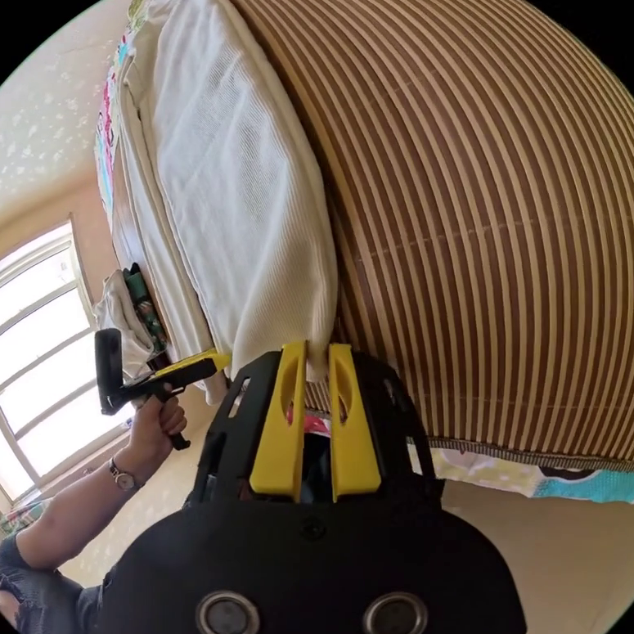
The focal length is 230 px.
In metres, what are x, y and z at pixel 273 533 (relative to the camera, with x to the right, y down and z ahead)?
(-0.009, 0.048, 0.036)

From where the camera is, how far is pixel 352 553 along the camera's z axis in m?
0.032

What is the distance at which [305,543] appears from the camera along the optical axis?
3.4 centimetres

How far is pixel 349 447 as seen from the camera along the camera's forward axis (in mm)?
64

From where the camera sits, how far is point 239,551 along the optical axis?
3.1cm

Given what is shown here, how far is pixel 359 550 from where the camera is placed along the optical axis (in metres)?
0.032

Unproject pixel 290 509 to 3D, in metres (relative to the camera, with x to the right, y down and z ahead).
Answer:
(-0.006, 0.045, 0.042)

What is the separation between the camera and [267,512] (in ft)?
0.132

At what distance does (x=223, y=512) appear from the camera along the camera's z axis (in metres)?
0.039

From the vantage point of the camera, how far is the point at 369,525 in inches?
1.48

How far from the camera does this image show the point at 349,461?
0.060m
